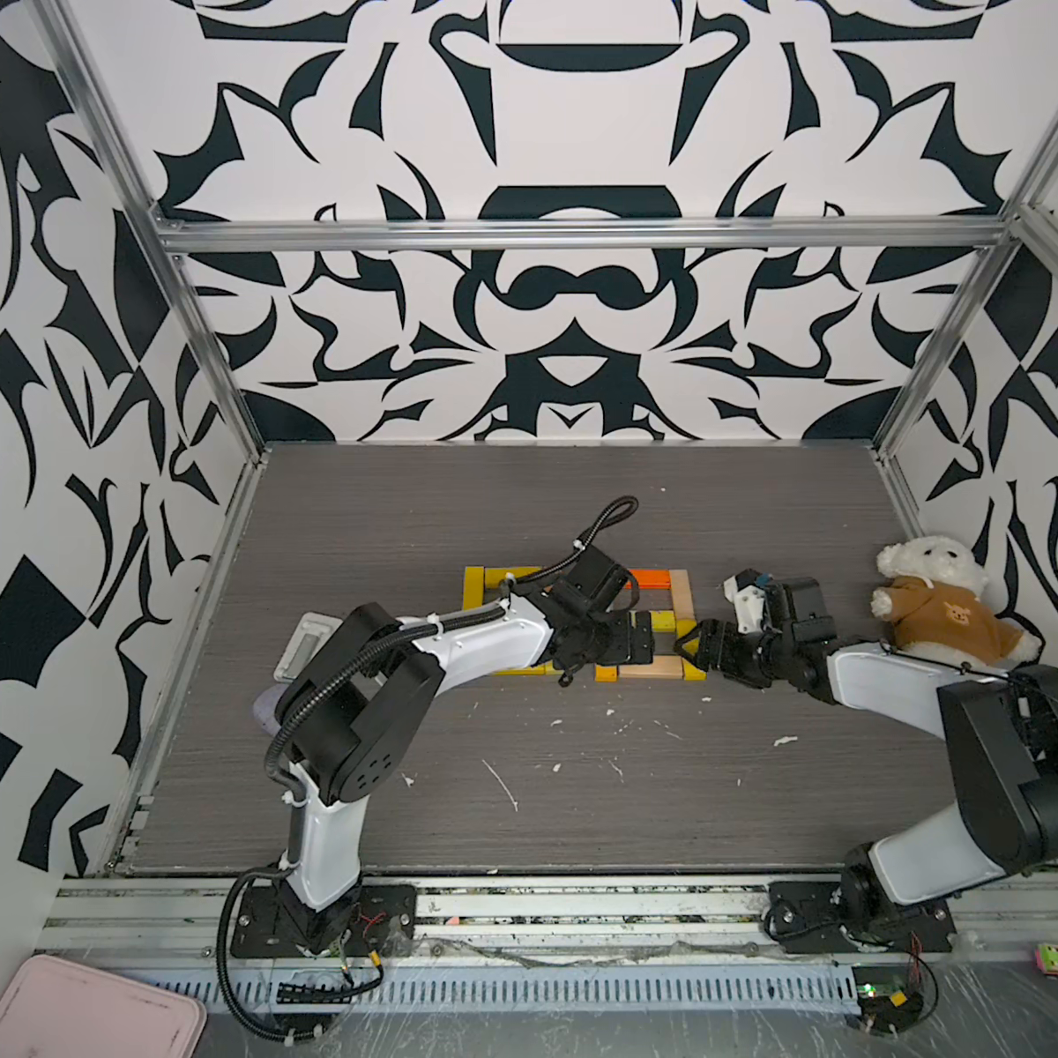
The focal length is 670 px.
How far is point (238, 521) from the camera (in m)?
1.18
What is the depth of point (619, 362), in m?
1.15
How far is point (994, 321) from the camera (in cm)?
100.2
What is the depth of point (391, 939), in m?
0.74
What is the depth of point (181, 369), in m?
1.04
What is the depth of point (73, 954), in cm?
73.8
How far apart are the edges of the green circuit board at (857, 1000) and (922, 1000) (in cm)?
6.6
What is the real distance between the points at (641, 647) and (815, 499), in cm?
54.2
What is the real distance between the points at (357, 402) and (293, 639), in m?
0.44
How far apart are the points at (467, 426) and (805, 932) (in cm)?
91.5
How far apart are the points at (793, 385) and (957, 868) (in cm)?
83.2
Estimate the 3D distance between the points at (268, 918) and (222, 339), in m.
0.84
